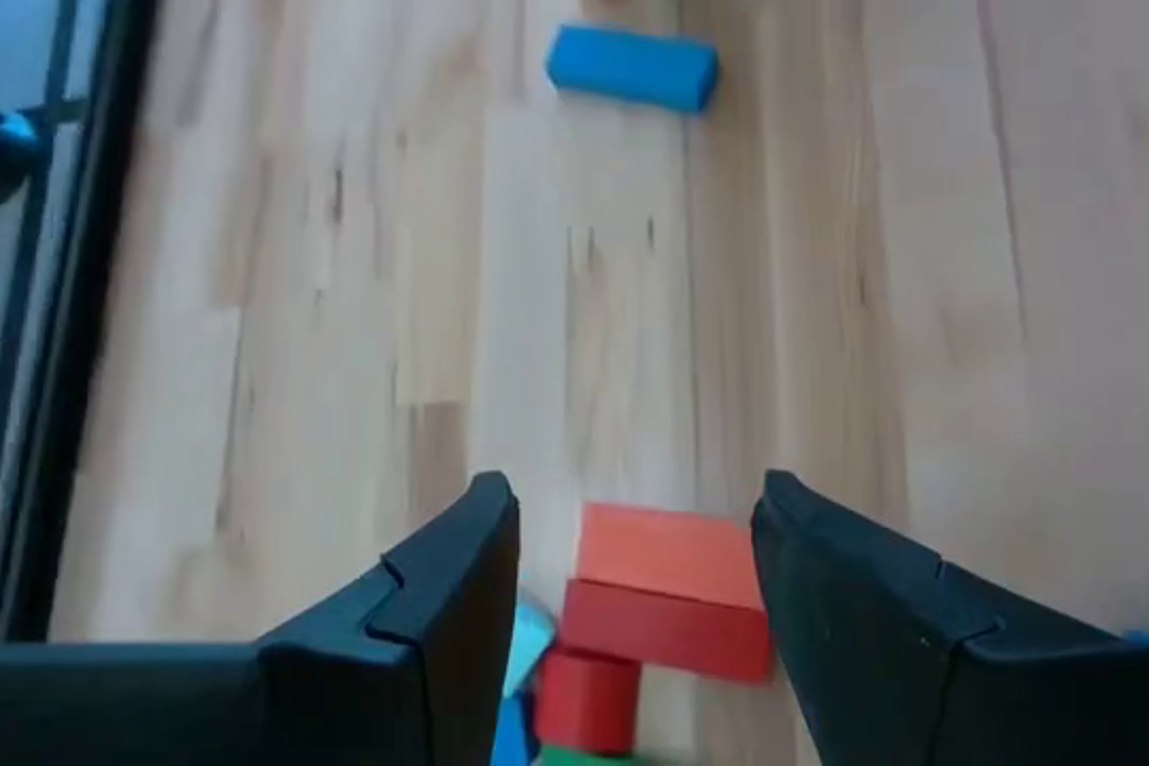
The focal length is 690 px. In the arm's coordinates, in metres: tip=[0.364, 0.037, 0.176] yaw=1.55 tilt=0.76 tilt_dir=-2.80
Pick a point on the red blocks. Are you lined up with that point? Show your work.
Red blocks: pixel (669, 586)
Where the gripper would land if lowered vertically: (734, 580)
Gap right in the picture ≈ -0.023 m
Gap up in the picture ≈ -0.001 m
Picture right, in the arm's axes = (cos(yaw), sin(yaw)) = (cos(1.55), sin(1.55)) = (0.021, 1.000)
Picture up, in the arm's axes = (-sin(yaw), cos(yaw)) = (-1.000, 0.021)
Move = gap right · picture right + gap up · picture up = -0.023 · (0.021, 1.000) + (-0.001) · (-1.000, 0.021) = (0.001, -0.023) m
New position = tip + move = (0.364, 0.037) + (0.001, -0.023) = (0.365, 0.014) m
Distance to move = √(0.001² + (-0.023)²) = 0.023 m
Lined up (within 0.02 m)? 0.023 ≥ 0.02, so no
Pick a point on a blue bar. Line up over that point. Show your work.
Blue bar: pixel (630, 67)
Where the gripper would land if lowered vertically: (734, 580)
Gap right in the picture ≈ -0.025 m
Gap up in the picture ≈ 0.218 m
Picture right, in the arm's axes = (cos(yaw), sin(yaw)) = (cos(1.55), sin(1.55)) = (0.021, 1.000)
Picture up, in the arm's axes = (-sin(yaw), cos(yaw)) = (-1.000, 0.021)
Move = gap right · picture right + gap up · picture up = -0.025 · (0.021, 1.000) + 0.218 · (-1.000, 0.021) = (-0.219, -0.020) m
New position = tip + move = (0.364, 0.037) + (-0.219, -0.020) = (0.145, 0.017) m
Distance to move = √((-0.219)² + (-0.020)²) = 0.220 m
Already lined up (within 0.02 m)? 0.220 ≥ 0.02, so no
